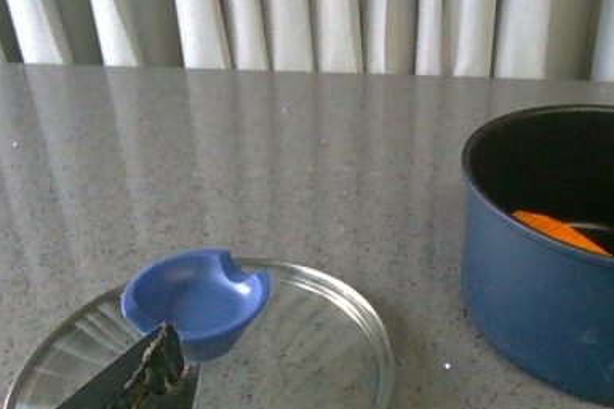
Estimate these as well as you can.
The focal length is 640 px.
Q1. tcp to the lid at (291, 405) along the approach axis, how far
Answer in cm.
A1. 12.5 centimetres

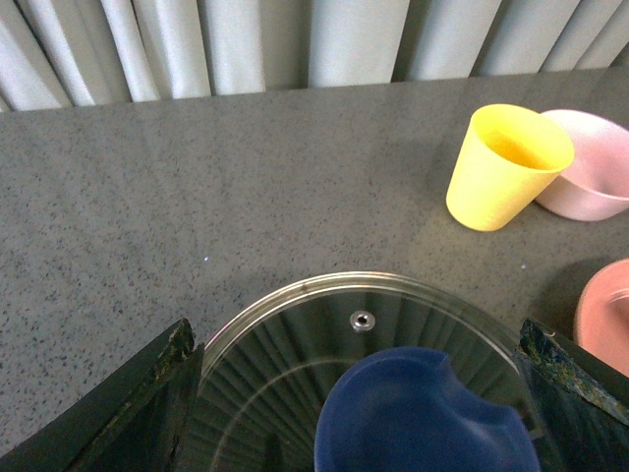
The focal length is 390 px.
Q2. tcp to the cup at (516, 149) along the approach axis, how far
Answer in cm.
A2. 23.9 centimetres

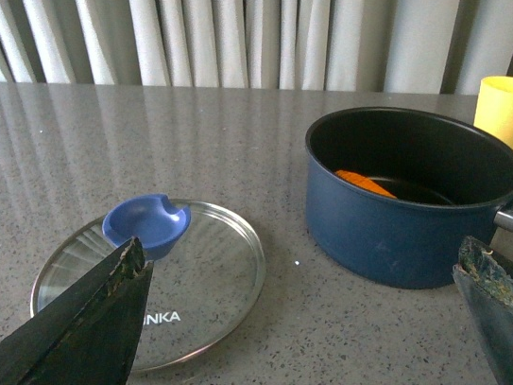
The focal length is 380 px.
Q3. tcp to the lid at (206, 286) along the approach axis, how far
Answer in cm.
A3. 12.4 centimetres

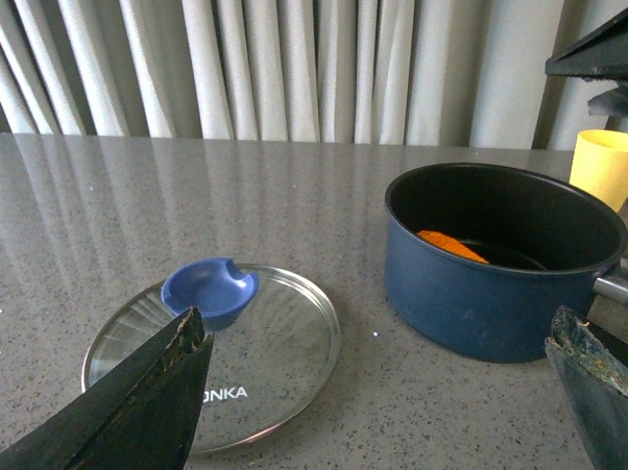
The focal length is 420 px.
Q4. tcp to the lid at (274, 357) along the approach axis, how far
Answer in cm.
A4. 12.6 centimetres

